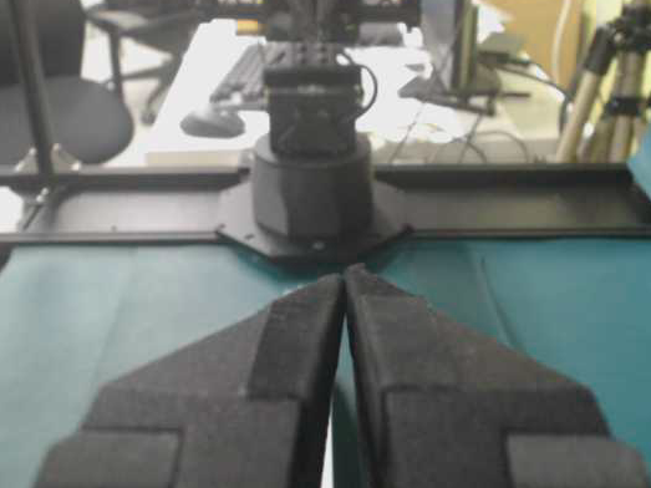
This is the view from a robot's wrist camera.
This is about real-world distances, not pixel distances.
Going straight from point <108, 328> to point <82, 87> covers 1225 millimeters.
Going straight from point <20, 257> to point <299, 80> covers 304 millimeters.
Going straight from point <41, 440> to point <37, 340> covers 118 millimeters.
